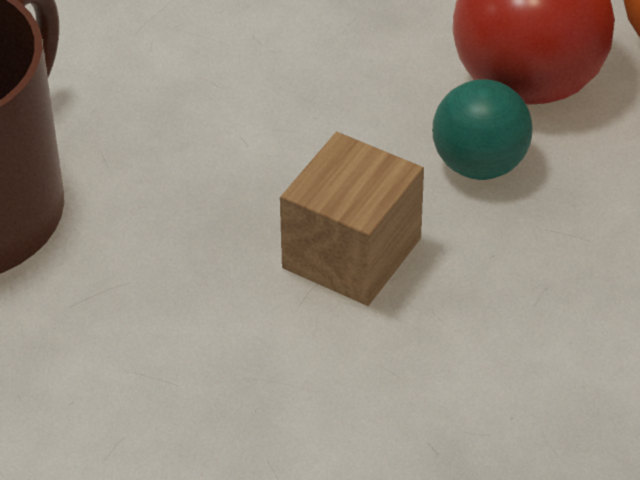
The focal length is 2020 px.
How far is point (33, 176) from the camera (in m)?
0.819
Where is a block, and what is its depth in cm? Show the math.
Position in the image: (351, 217)
Edge pixels: (320, 284), (380, 149)
Size in the image = sqrt((380 - 320)^2 + (284 - 149)^2) = 148 px
True size: about 6.0 cm
Depth = focal length * true size / size in the image = 2020 * 6.0 / 148 = 81.9 cm
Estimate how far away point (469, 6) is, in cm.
87.4
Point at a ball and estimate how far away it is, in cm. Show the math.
Position in the image: (482, 129)
Edge pixels: (447, 165), (517, 94)
Size in the image = sqrt((517 - 447)^2 + (165 - 94)^2) = 100 px
True size: about 4.2 cm
Depth = focal length * true size / size in the image = 2020 * 4.2 / 100 = 84.8 cm
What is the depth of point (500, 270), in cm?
83.7
